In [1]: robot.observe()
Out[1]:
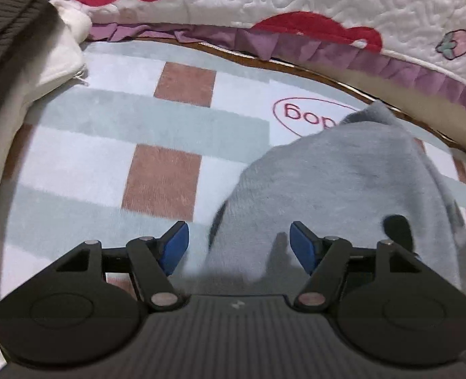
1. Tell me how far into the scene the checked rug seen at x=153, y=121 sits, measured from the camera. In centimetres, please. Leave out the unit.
25.3
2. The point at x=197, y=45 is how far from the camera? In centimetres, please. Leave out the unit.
31.2
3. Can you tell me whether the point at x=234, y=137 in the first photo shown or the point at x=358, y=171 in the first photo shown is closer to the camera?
point at x=358, y=171 in the first photo shown
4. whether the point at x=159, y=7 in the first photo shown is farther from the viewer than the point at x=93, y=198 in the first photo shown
yes
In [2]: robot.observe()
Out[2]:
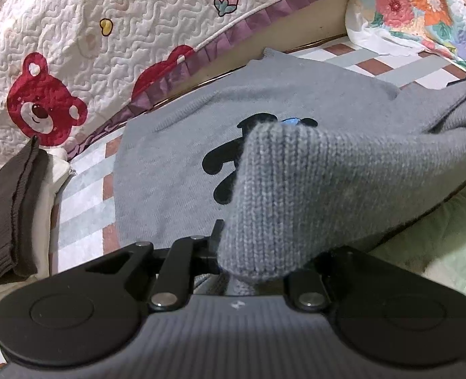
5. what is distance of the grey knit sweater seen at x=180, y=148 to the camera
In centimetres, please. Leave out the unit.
43.5
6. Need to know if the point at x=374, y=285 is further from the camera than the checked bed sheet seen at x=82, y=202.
no
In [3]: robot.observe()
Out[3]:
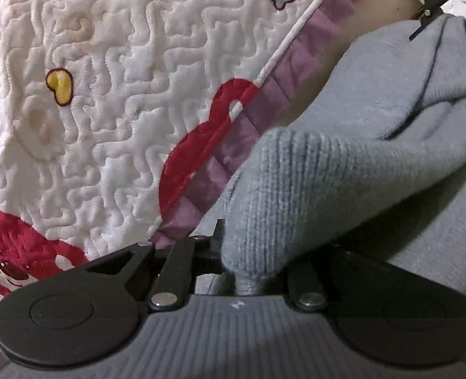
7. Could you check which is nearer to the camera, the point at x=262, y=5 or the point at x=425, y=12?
point at x=262, y=5
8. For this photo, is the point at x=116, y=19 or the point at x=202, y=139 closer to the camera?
point at x=116, y=19
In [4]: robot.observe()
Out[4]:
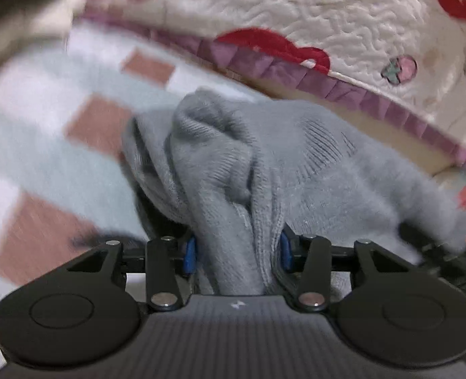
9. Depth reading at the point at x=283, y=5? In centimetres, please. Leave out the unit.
29.5
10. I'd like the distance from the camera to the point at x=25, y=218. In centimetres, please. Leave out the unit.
14.4
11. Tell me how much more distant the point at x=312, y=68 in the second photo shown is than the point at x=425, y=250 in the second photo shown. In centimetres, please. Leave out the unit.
29.1
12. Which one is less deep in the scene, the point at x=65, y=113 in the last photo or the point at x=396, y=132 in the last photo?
point at x=65, y=113 in the last photo
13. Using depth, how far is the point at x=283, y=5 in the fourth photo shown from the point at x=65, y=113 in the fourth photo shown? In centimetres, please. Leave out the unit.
32.7
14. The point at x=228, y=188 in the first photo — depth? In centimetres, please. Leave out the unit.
24.9
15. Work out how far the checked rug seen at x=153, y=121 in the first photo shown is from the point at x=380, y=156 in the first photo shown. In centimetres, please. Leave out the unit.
24.0
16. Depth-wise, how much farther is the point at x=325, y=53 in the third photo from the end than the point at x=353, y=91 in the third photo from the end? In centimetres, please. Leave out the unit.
14.2
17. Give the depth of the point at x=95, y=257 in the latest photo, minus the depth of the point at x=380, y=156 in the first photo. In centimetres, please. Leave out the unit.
-13.9
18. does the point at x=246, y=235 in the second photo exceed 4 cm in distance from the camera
yes
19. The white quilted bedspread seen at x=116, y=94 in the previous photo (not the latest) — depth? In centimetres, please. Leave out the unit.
22.2
